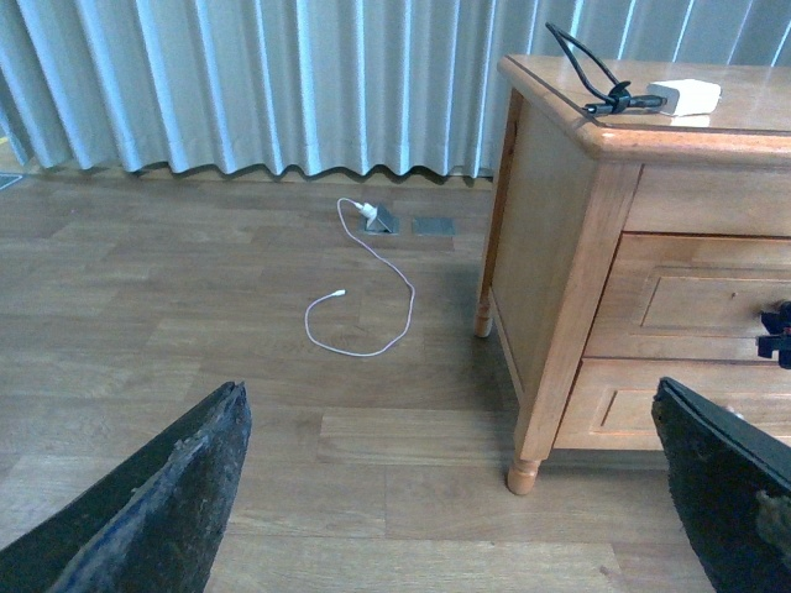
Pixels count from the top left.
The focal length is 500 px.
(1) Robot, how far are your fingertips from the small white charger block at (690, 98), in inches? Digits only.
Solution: 17.1
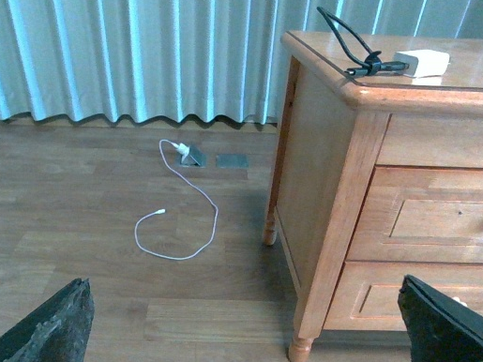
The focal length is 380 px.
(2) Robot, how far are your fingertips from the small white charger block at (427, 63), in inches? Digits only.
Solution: 17.2
